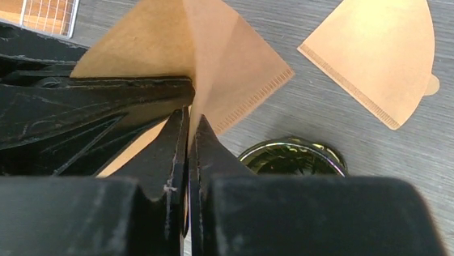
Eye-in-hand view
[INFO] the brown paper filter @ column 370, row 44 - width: 11.2 cm
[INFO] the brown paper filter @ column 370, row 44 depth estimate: 32.1 cm
